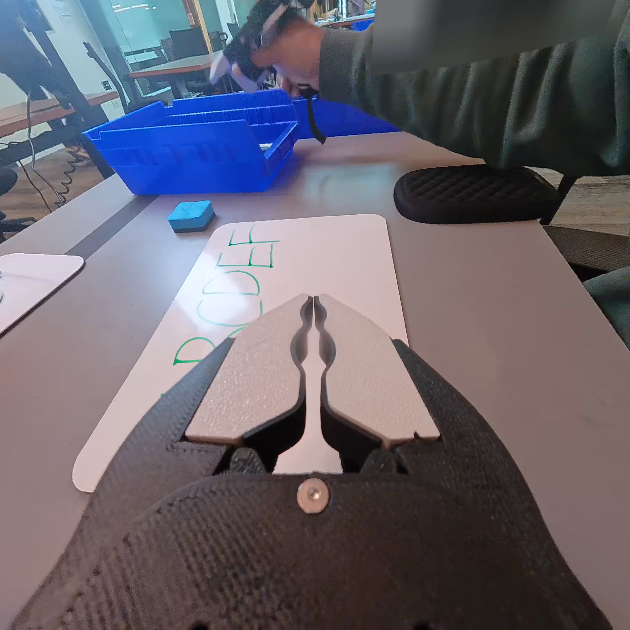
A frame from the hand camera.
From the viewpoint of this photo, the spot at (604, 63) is 0.24 meters away.
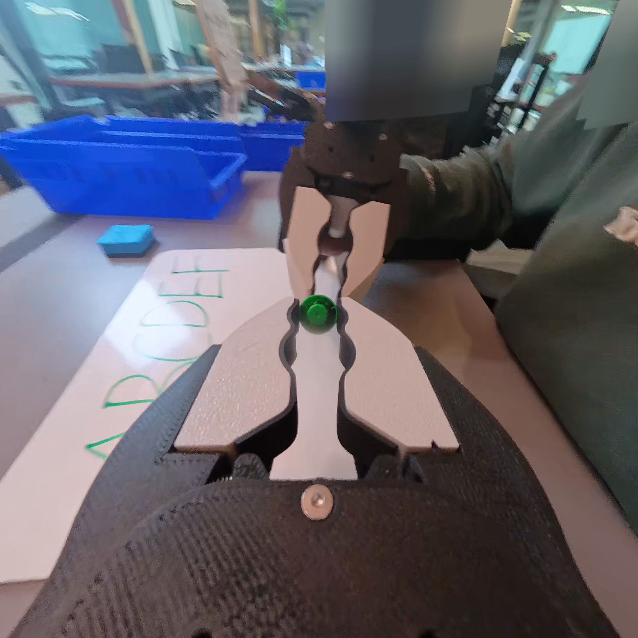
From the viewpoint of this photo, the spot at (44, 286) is 0.30 meters away.
